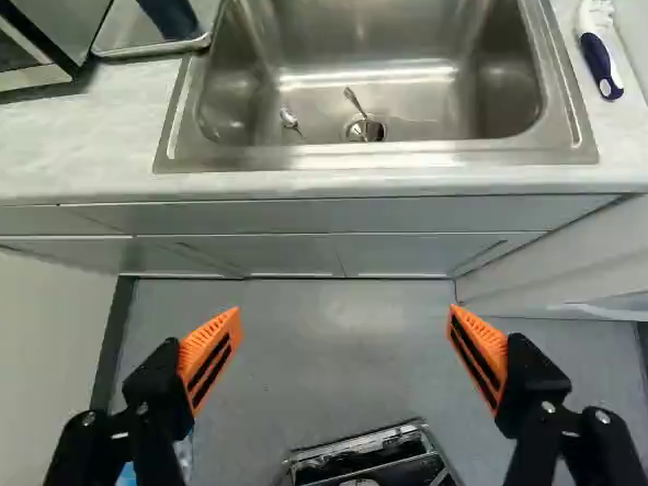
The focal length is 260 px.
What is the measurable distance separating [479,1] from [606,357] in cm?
131.2

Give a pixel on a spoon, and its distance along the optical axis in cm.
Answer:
(288, 117), 65.5 cm

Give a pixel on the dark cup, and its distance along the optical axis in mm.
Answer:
(165, 3), 442 mm

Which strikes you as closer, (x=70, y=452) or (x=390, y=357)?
(x=70, y=452)

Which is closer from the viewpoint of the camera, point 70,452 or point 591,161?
point 70,452

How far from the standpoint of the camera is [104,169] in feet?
1.447

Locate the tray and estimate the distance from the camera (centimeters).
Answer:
[117,29], 50.6 centimeters

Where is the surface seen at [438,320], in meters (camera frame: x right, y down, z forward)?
(0.486, 0.333, 1.075)

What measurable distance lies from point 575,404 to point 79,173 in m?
1.615

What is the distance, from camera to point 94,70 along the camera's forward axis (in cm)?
50.5

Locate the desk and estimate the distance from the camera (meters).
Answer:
[92,123], 0.471 meters

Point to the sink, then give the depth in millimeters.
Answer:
(420, 156), 359 millimeters

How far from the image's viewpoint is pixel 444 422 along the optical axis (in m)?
0.975

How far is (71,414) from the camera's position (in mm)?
1063

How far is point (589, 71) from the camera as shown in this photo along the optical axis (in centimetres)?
35.1

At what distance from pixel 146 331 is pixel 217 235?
3.177 ft

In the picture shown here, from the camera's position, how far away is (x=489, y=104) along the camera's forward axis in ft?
1.654

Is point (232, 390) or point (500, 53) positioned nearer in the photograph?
point (500, 53)

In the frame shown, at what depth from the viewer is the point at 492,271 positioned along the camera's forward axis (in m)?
0.766

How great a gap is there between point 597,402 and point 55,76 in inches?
70.84

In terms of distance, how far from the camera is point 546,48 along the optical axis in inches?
14.71

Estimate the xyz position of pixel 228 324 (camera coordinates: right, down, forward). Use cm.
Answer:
(-6.0, 5.1, 16.8)
